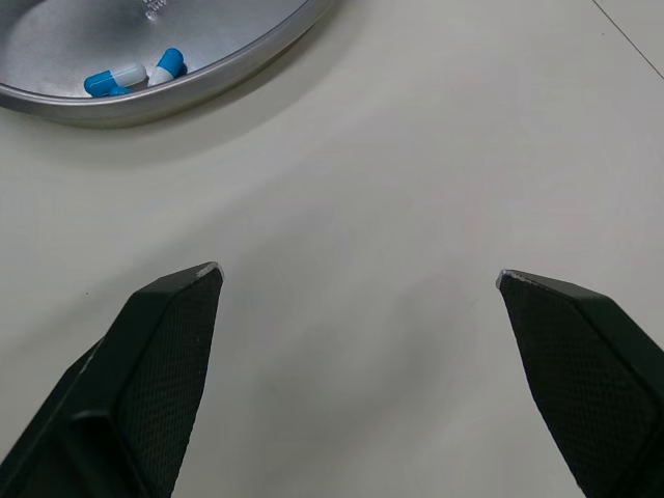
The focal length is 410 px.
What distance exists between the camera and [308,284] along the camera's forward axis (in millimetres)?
145

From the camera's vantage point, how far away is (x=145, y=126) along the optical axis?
6.24 inches

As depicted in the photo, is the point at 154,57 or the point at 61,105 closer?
the point at 61,105

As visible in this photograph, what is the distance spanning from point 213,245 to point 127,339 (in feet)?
0.282

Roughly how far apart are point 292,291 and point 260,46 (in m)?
0.086

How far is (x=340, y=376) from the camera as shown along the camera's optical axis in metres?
0.135

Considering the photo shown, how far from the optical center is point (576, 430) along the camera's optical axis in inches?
2.81

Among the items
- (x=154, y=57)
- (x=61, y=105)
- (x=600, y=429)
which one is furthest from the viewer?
(x=154, y=57)

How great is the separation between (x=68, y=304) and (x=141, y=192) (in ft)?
0.152

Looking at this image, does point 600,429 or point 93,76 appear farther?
point 93,76

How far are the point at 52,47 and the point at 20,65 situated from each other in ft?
0.044

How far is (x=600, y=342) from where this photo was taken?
65 millimetres

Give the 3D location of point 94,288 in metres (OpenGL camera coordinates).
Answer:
(-0.081, -0.013, -0.136)

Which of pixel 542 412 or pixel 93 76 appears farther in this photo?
pixel 93 76

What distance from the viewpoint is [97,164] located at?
6.00 inches

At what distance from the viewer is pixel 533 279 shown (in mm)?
89

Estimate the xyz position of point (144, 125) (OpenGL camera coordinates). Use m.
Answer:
(-0.074, 0.050, -0.159)

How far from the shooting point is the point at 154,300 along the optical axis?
2.78 inches

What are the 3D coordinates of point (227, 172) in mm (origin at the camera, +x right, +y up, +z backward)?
(-41, 30, -157)

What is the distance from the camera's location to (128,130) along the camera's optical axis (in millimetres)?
158

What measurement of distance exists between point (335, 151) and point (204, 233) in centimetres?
6.1

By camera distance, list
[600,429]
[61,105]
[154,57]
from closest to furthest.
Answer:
[600,429] < [61,105] < [154,57]

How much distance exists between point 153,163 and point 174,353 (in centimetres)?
10.7
